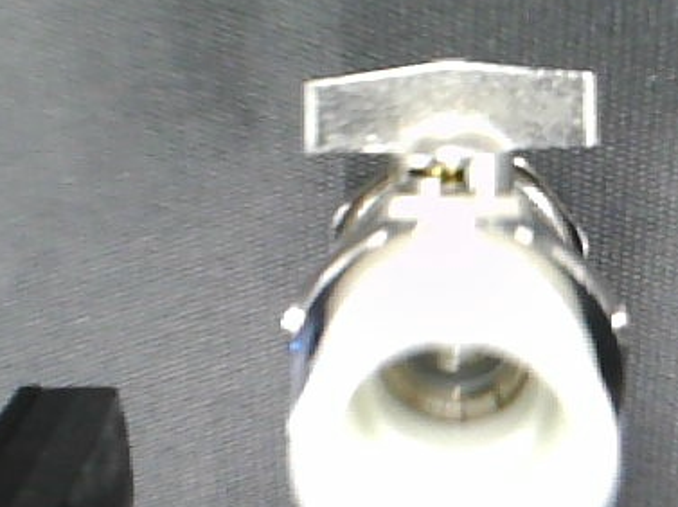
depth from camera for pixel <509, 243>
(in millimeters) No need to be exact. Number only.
122

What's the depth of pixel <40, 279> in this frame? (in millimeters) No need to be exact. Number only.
222

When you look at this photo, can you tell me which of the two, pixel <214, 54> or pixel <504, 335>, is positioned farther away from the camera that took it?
pixel <214, 54>

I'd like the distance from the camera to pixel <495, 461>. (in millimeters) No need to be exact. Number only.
138

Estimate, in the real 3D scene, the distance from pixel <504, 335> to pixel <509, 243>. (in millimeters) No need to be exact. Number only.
15

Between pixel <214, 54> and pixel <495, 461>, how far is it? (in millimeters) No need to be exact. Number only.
109

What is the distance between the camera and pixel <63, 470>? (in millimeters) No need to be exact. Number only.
100

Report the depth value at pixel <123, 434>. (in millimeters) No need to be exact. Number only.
116

